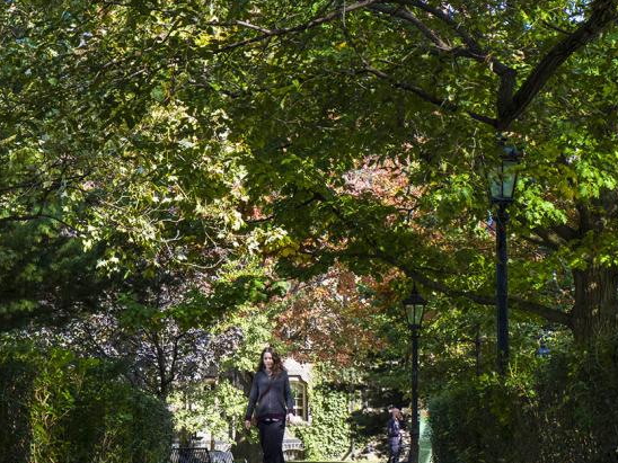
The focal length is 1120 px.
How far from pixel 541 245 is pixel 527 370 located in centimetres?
903

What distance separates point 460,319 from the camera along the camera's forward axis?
1126 inches

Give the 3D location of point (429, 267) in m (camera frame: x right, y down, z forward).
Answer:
(2.14, 0.64, 20.12)

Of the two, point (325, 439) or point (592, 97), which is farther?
point (325, 439)

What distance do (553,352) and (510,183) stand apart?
3889 mm

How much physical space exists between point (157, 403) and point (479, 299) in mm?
6196

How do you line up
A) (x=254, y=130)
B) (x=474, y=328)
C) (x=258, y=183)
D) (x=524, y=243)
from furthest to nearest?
(x=474, y=328), (x=524, y=243), (x=258, y=183), (x=254, y=130)

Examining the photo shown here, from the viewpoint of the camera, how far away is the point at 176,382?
3341cm

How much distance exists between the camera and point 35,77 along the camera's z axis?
11657mm

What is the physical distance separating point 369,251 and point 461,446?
4.19 metres

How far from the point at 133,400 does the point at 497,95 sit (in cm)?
679

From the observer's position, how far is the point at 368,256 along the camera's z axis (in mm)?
19512

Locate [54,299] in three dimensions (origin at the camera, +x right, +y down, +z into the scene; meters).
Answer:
(-5.84, 1.56, 25.65)

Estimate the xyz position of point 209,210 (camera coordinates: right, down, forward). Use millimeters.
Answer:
(-1560, -335, 17506)

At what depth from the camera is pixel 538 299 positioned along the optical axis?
75.6 feet

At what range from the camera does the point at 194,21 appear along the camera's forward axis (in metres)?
11.9

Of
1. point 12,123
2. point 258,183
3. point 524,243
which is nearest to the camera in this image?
point 12,123

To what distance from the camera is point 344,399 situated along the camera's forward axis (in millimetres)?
53181

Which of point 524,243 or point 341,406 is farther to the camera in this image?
point 341,406

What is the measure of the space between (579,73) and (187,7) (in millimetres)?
5638

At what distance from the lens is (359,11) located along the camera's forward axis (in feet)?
50.0

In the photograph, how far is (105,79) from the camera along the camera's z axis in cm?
1179

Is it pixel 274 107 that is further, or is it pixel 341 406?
pixel 341 406
